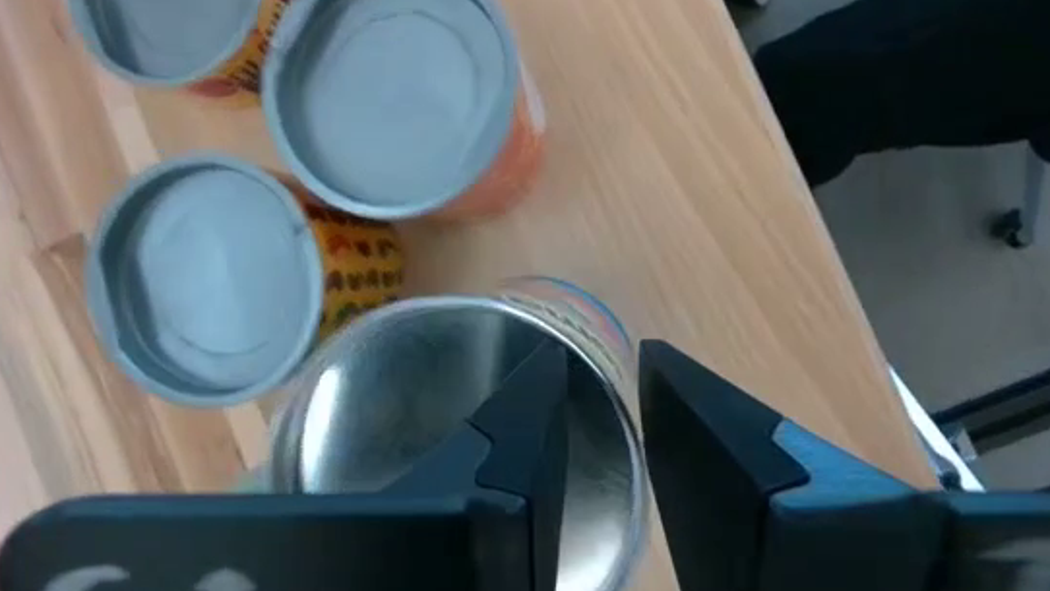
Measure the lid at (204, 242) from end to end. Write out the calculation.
Actual size ≈ 6.3 cm
Edge pixels: (204, 155), (204, 404)
Size in pixels = 404 - 155 = 249 px
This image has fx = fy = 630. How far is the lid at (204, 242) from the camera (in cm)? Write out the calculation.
Distance = focal length * actual size / size in pixels = 630 * 6.3 / 249 = 15.9 cm
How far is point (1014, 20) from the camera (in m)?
0.46
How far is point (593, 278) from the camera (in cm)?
19.8
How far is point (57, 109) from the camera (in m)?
0.39
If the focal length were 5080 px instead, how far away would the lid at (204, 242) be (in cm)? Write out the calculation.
Distance = focal length * actual size / size in pixels = 5080 * 6.3 / 249 = 128.5 cm
